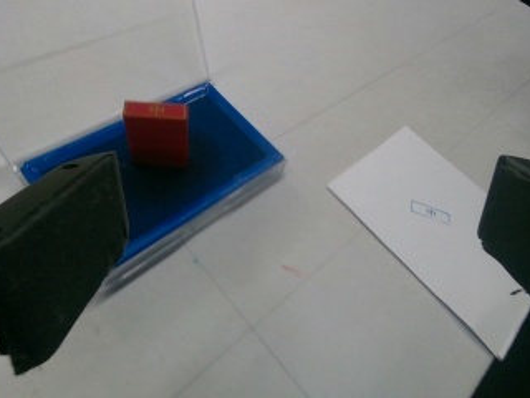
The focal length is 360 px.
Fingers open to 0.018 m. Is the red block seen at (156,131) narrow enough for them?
No.
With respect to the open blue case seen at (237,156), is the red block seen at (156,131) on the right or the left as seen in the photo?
left
